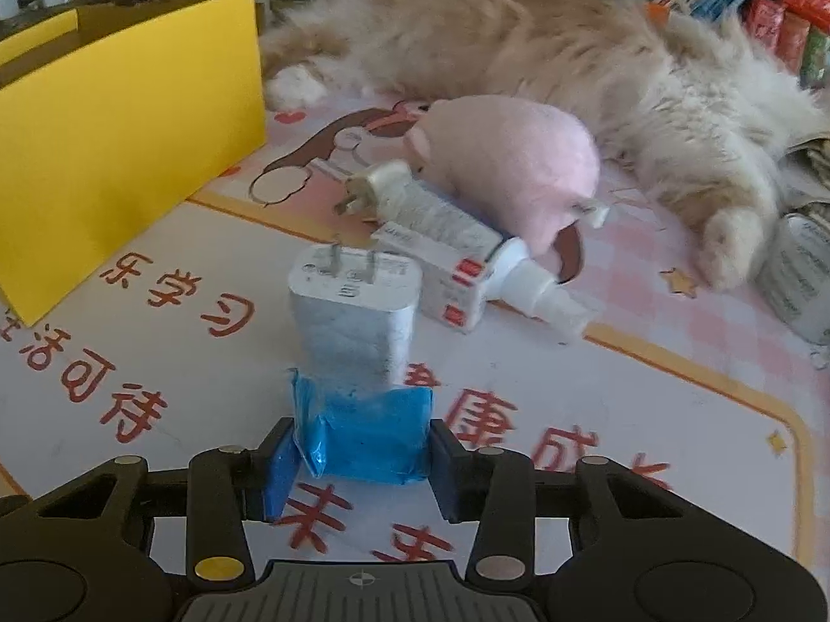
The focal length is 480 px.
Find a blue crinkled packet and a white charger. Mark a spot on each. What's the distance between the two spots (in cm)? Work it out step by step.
Blue crinkled packet: pixel (364, 435), depth: about 12.1 cm
White charger: pixel (355, 314), depth: about 15.6 cm
Difference in the image plane: about 3.2 cm
Depth difference = 15.6 - 12.1 = 3.5 cm
Distance = sqrt(difference in the image plane^2 + depth difference^2) = sqrt(3.2^2 + 3.5^2) = 4.7 cm
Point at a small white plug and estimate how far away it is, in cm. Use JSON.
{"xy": [377, 186], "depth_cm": 23.9}
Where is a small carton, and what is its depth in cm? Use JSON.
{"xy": [441, 275], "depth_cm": 19.5}
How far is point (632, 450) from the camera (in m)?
0.17
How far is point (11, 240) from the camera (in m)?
0.18
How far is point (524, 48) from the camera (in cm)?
29.0
